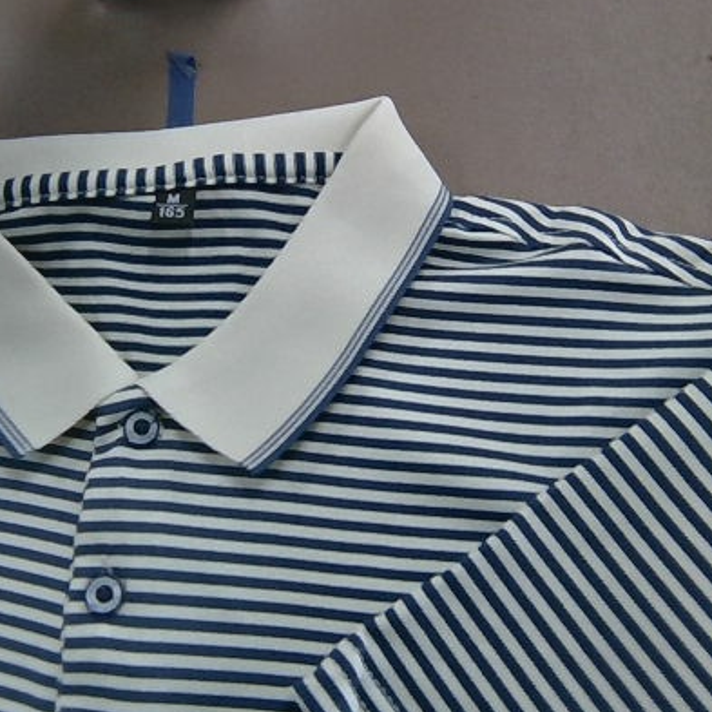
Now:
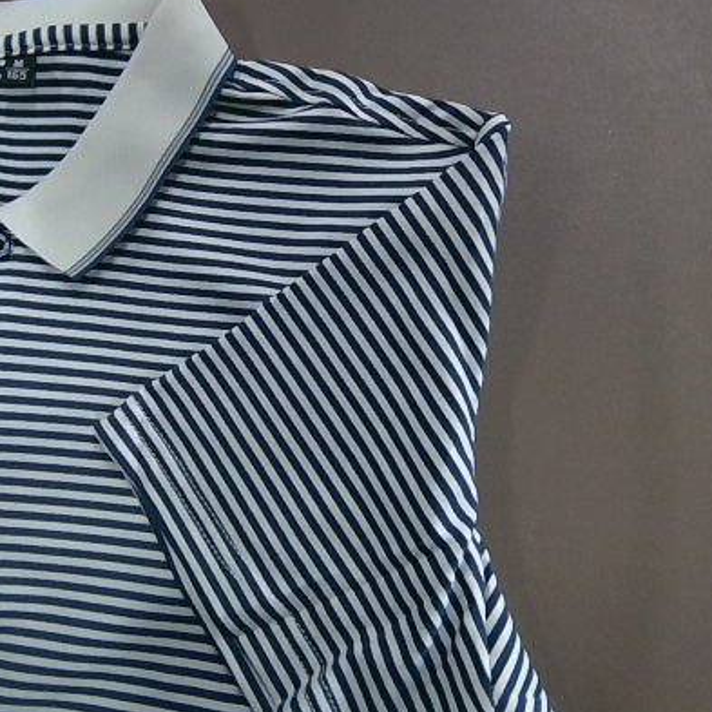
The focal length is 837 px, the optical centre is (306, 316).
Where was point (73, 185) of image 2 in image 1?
[245, 349]
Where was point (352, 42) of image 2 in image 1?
[592, 176]
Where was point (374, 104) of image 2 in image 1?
[638, 246]
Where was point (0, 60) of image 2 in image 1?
[149, 195]
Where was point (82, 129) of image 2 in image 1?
[254, 279]
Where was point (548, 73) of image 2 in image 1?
out of view
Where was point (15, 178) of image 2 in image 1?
[161, 341]
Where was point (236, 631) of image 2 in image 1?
out of view
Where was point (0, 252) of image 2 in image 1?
[145, 437]
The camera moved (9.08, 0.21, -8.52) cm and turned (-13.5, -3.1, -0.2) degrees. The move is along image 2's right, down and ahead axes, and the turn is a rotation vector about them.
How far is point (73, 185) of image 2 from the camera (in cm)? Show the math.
Match in image 1: (245, 349)
Lens distortion: small
Without the rotation = (245, 349) rotated by (13.5, 3.1, 0.2) degrees = (290, 150)
Disparity in x = 290 - 73 = 217 px
Pixels from centre = 290 - 306 = -16 px
Depth = (focal length · move right - pixels from centre · move ahead) / disparity = (837 · 9.08 - (-16) · (-8.52)) / 217 = (7599.96 - 136.32) / 217 = 7463.64 / 217 = 34.4 cm
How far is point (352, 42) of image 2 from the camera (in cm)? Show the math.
Match in image 1: (592, 176)
Lens distortion: small
Without the rotation = (592, 176) rotated by (13.5, 3.1, 0.2) degrees = (668, -44)
Disparity in x = 668 - 352 = 316 px
Pixels from centre = 668 - 306 = 362 px
Depth = (focal length · move right - pixels from centre · move ahead) / disparity = (837 · 9.08 - 362 · (-8.52)) / 316 = (7599.96 - (-3084.24)) / 316 = 10684.2 / 316 = 33.8 cm
